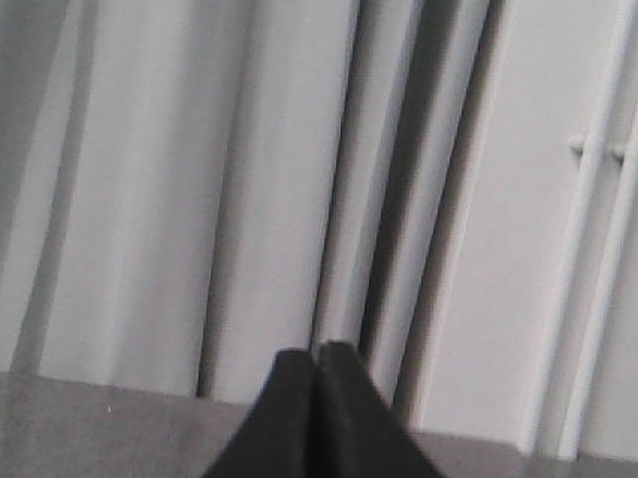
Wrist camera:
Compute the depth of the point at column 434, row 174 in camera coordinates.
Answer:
78 cm from the camera.
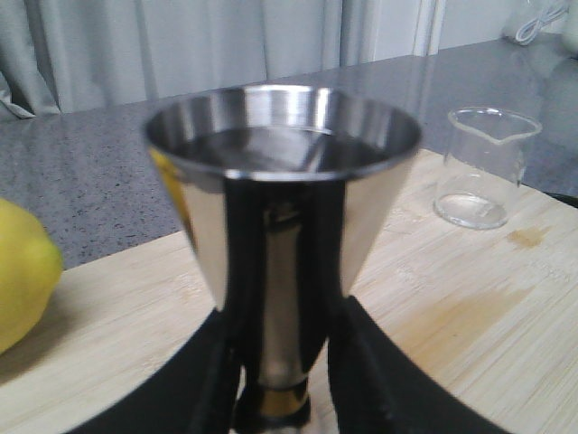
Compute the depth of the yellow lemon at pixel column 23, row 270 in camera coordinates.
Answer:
15 cm from the camera.
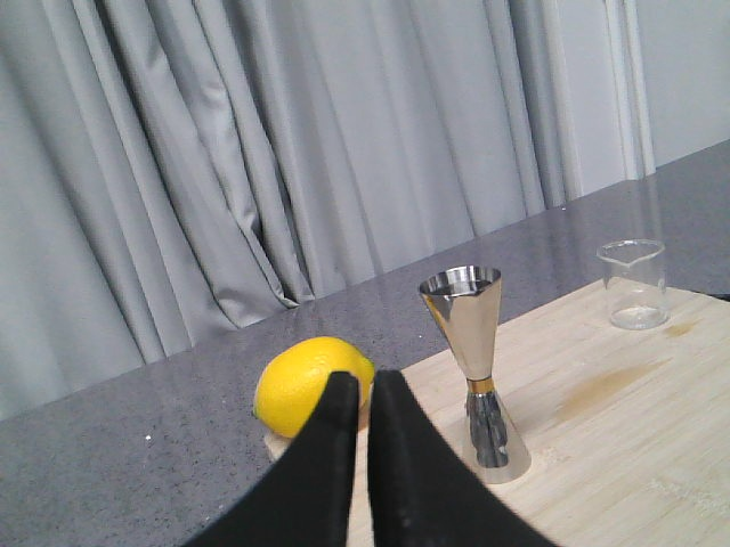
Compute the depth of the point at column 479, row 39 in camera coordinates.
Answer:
87 cm from the camera.
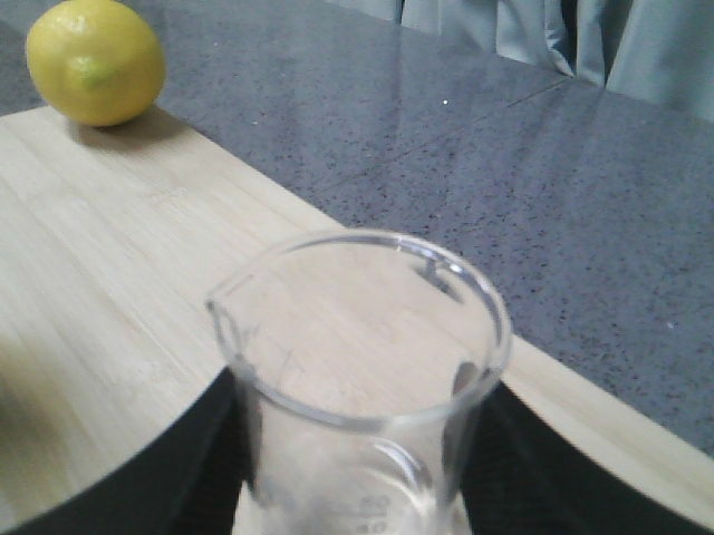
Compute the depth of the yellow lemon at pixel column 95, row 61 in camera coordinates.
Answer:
26 cm from the camera.
